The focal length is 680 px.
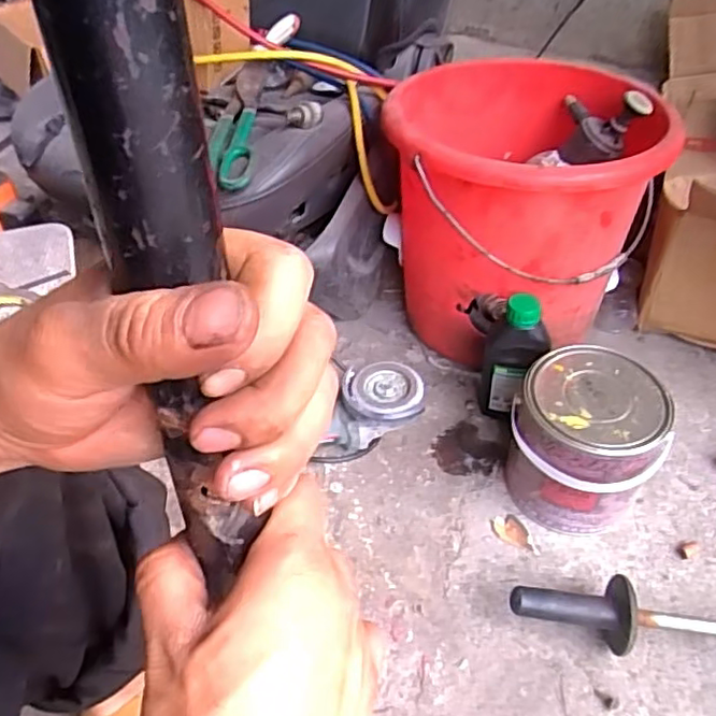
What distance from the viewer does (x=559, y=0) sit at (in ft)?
4.09

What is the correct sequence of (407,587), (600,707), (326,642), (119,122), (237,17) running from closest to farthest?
(119,122)
(326,642)
(600,707)
(407,587)
(237,17)

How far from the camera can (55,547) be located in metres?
0.36

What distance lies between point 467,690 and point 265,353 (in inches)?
23.77

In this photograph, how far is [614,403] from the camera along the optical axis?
727mm

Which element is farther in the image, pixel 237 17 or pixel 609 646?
pixel 237 17

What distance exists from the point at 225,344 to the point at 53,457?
0.11m

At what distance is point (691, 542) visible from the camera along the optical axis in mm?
777

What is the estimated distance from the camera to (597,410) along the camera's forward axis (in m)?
0.72

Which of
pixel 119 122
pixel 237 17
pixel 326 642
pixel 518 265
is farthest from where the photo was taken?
pixel 237 17

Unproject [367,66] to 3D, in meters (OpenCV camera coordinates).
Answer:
(0.015, -0.467, 1.086)

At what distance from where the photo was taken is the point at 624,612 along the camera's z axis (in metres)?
0.67

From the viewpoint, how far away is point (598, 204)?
2.494 feet

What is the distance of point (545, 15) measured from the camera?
128.4cm

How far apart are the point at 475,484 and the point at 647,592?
223 millimetres

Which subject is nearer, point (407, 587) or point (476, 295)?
point (407, 587)

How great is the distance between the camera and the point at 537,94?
944 mm

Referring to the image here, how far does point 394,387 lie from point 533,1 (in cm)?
88.2

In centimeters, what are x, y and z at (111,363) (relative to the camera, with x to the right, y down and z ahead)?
(-6.2, 0.1, 17.0)

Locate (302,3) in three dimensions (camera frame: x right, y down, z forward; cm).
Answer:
(-9.2, -58.7, 112.5)

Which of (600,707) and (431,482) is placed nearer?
(600,707)

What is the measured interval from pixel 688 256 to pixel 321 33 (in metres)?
0.68

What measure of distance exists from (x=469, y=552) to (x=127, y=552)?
0.45 m
